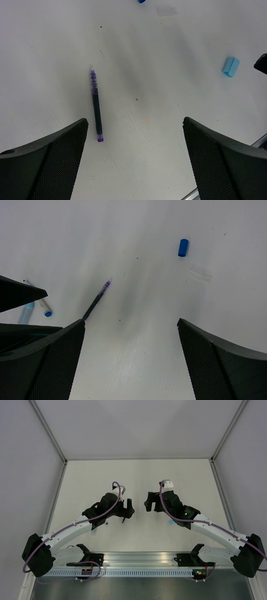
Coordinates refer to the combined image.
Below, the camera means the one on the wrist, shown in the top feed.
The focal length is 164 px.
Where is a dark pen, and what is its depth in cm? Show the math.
Location: (96, 106)
Endpoints: (91, 65), (100, 141)
Apparent size = √((100 - 91)² + (141 - 65)²) = 77 px
True size ≈ 12.5 cm
Distance from the camera = focal length × true size / apparent size = 164 × 12.5 / 77 = 26.6 cm
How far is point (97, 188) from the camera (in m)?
0.263
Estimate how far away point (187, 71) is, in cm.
32.1
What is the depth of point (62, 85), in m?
0.254
